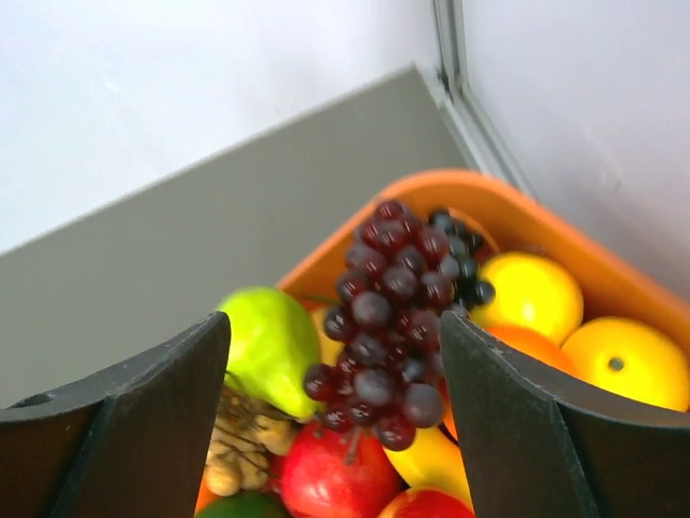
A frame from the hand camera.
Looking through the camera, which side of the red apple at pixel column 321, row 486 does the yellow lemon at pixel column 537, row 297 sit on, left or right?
right

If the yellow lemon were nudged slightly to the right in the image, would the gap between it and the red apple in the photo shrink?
no

